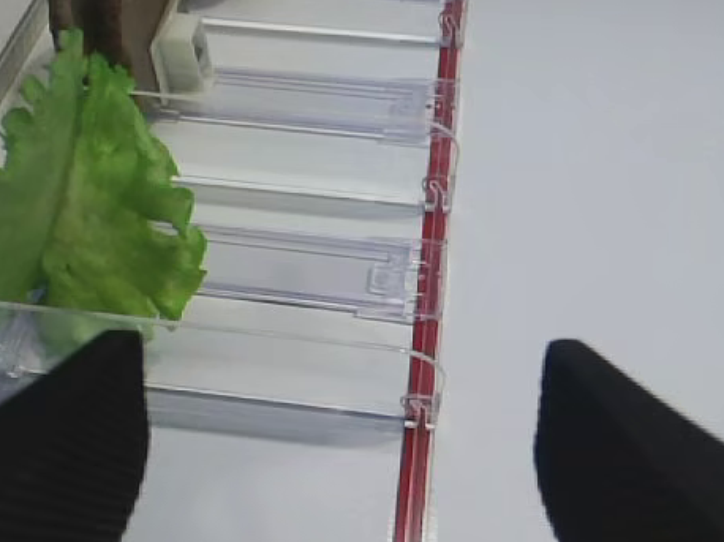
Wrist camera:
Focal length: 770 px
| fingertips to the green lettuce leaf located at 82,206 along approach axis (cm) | 16 |
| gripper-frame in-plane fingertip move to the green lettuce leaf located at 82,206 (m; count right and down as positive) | (-0.10, 0.03) |
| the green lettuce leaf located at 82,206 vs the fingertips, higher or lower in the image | higher |
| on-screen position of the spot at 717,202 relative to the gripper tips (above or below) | above |
